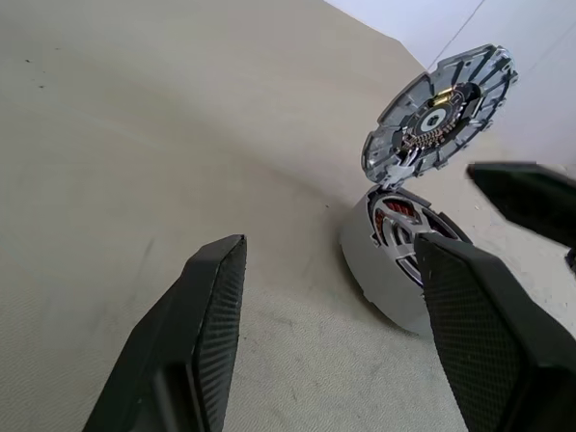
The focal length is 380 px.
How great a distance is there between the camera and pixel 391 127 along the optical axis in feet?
0.610

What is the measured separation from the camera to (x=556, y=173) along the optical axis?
176mm

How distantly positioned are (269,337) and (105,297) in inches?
2.50

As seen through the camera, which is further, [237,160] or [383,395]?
[237,160]

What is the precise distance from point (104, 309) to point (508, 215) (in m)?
0.185

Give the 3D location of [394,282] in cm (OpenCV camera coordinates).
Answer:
(5.1, 3.2, 18.2)

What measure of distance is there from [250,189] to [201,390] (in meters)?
0.155

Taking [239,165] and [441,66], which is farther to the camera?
[239,165]

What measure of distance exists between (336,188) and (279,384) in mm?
151

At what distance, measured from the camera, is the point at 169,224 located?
0.166 metres

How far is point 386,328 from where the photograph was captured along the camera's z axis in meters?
0.197

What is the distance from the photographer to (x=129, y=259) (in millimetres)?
144

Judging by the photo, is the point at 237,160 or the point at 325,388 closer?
the point at 325,388

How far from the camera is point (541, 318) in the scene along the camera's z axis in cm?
6.4

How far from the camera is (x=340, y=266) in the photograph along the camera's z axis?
0.688 ft

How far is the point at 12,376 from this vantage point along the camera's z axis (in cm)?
10.2

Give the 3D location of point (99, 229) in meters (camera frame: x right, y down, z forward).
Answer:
(-0.073, 0.005, 0.146)

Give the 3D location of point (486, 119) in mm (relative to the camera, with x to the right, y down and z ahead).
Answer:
(109, -53, 207)

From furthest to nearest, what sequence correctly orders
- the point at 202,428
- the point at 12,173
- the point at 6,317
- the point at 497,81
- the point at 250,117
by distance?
the point at 250,117, the point at 497,81, the point at 12,173, the point at 6,317, the point at 202,428

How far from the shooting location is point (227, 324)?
3.15 inches

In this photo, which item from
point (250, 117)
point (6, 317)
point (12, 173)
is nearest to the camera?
point (6, 317)

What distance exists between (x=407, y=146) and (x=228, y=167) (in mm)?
99

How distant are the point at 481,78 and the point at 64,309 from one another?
19.6cm
